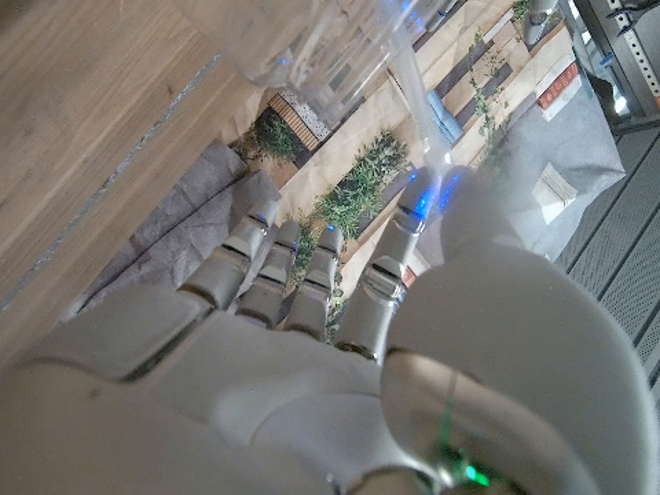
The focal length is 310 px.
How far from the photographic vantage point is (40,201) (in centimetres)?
24.5

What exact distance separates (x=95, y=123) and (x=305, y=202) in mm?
422

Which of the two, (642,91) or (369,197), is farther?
(642,91)

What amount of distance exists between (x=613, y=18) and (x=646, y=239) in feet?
3.40

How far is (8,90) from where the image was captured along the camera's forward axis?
15.7 centimetres

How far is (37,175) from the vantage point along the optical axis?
221mm

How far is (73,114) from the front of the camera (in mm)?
210

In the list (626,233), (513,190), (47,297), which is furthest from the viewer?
(626,233)

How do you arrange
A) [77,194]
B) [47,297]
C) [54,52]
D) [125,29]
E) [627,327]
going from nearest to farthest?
[54,52] → [125,29] → [77,194] → [47,297] → [627,327]

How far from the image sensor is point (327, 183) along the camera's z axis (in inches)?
25.65

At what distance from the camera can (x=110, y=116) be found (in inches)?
9.83

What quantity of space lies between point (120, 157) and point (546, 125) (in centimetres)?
96.8

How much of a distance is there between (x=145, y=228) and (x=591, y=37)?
2326 mm

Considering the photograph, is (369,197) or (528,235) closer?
(369,197)

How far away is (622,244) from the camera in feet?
4.94

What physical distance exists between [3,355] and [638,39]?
256.8 cm

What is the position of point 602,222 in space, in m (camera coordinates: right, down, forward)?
(1.445, -0.122, 1.644)

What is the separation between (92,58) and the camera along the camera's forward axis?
0.19m

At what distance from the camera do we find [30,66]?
0.16 m

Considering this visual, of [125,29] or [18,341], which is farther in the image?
[18,341]

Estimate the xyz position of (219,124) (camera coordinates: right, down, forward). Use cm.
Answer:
(-20.2, -20.6, 56.0)

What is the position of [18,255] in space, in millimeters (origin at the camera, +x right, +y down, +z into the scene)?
(-280, 7, 271)

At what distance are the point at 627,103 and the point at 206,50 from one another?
2.47 meters
